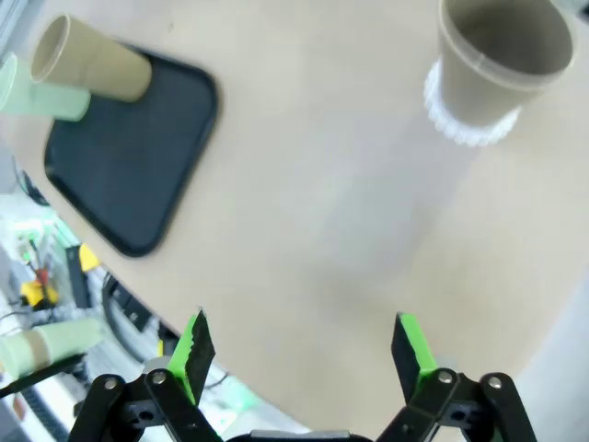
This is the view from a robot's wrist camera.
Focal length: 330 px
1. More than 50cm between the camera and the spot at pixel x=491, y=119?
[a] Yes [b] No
[b]
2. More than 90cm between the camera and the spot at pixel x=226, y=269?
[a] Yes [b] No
[b]
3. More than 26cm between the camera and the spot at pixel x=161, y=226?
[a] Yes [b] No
[a]
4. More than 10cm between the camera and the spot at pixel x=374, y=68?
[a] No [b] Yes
[b]
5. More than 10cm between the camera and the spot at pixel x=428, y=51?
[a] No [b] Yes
[b]
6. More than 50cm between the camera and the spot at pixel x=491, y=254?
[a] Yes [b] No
[b]
